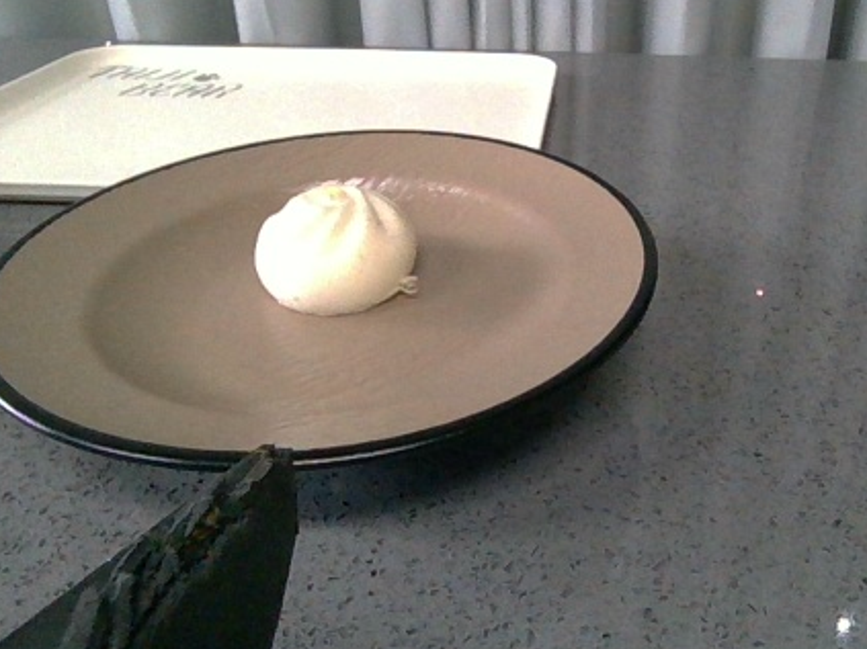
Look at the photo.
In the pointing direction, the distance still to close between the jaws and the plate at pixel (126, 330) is 15.1 cm.
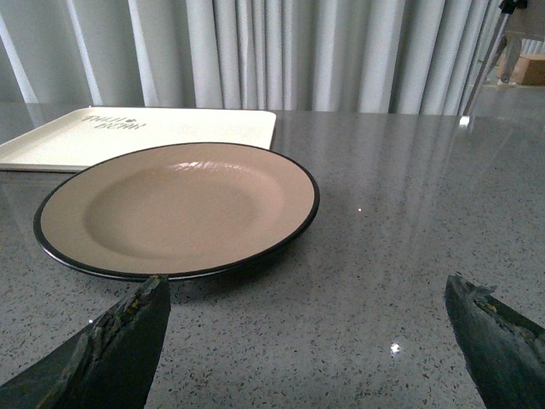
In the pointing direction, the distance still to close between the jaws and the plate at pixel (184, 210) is 19.4 cm.
